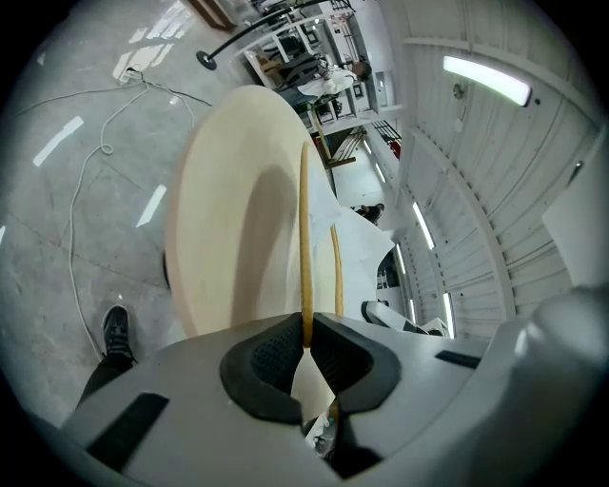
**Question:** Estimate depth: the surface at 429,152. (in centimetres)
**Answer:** 209.5

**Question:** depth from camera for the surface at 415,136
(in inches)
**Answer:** 92.5

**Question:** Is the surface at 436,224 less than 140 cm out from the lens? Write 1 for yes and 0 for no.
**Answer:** 0

